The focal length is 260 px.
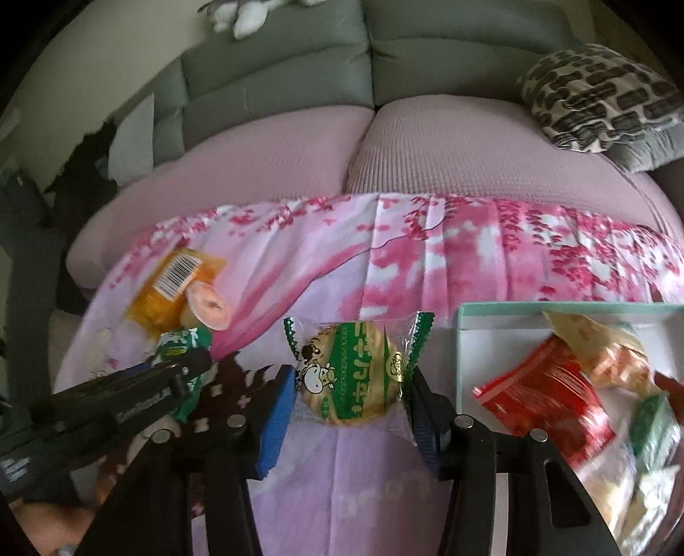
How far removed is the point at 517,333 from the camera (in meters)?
0.154

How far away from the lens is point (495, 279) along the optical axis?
0.182 m

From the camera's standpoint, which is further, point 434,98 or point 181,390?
point 434,98

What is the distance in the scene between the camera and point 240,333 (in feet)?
0.672

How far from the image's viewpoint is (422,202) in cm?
25.9

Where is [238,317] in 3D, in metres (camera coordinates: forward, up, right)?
(0.215, -0.014, -0.094)

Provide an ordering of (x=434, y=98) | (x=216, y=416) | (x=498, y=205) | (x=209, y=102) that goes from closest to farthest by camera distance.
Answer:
1. (x=216, y=416)
2. (x=498, y=205)
3. (x=434, y=98)
4. (x=209, y=102)

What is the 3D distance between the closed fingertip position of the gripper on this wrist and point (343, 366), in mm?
23

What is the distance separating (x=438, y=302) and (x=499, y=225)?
11.1 centimetres

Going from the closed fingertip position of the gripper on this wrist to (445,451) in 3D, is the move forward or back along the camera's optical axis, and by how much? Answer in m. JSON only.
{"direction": "back", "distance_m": 0.063}

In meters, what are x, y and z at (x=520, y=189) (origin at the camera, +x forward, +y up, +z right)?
(0.252, 0.139, 0.215)

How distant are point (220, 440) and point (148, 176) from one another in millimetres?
1153

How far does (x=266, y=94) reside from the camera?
633 mm

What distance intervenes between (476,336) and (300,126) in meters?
0.613

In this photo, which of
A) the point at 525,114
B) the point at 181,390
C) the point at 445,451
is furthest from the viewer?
the point at 525,114

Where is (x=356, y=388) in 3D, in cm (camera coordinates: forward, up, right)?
(10.3, -3.5, 0.4)

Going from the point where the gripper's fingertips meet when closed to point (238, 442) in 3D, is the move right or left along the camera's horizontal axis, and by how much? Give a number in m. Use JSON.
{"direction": "left", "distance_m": 0.034}

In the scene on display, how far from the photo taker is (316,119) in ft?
1.820

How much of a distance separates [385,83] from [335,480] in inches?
35.08

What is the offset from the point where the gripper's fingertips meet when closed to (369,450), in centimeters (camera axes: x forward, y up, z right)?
(0.9, -5.1, 1.2)

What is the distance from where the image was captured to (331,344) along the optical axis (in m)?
0.114

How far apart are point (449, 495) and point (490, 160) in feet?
1.253

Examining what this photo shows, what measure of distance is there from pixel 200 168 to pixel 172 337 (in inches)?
21.34

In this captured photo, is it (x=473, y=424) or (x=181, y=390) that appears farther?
(x=181, y=390)

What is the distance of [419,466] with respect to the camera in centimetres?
12.6

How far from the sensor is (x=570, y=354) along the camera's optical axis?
4.21 inches

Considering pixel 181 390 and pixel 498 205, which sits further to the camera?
pixel 498 205
